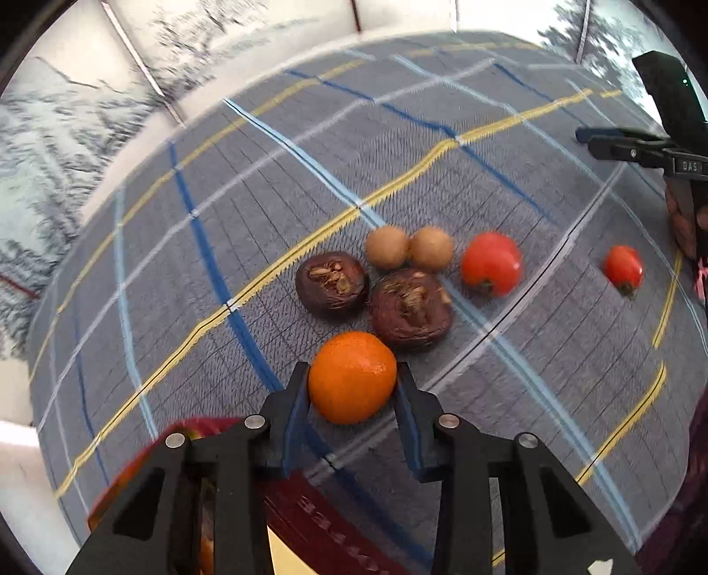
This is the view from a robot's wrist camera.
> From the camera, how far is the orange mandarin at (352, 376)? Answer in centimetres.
10 cm
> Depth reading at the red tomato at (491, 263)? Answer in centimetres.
12 cm
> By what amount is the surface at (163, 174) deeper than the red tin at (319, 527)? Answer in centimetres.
16 cm
